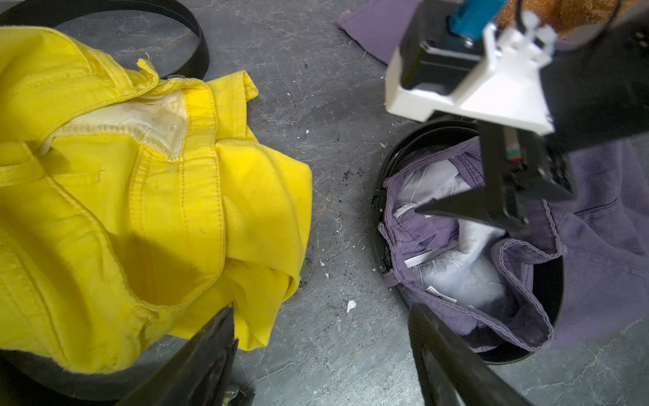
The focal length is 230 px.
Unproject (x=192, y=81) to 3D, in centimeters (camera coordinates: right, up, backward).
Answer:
(-15.4, 12.2, -26.4)

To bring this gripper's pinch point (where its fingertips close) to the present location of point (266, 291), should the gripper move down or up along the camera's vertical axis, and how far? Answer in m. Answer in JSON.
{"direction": "down", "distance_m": 0.028}

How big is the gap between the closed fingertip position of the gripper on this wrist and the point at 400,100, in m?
0.114

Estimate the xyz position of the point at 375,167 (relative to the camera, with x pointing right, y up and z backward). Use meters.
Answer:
(0.071, 0.034, -0.313)

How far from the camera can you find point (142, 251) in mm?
180

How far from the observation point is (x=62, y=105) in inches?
6.97

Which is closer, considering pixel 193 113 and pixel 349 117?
pixel 193 113

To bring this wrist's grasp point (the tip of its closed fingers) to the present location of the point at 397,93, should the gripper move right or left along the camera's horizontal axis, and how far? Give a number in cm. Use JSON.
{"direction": "right", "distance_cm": 4.1}

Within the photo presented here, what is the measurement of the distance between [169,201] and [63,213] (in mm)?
69

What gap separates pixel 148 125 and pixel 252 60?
0.696 feet

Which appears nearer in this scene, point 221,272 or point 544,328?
point 221,272

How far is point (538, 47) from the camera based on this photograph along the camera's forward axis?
128 mm

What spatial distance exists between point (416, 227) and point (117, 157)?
29.4 cm

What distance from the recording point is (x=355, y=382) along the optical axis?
0.220 m

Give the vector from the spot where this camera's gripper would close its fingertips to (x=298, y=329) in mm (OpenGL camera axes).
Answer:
(-26, -78, -136)

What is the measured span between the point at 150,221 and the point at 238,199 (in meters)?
0.071

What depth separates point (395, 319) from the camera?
0.806 ft

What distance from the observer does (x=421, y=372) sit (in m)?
0.084

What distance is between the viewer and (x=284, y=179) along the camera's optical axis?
254 millimetres

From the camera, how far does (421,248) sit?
0.274 meters

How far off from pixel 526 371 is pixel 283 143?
0.371 meters

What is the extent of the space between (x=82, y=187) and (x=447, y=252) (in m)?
0.351

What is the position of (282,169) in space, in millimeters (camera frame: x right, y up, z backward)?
(-48, 26, -258)

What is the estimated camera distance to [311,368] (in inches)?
8.65

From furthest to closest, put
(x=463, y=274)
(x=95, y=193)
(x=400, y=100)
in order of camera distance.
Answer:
(x=463, y=274), (x=95, y=193), (x=400, y=100)

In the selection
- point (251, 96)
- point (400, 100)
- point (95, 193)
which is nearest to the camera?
point (400, 100)
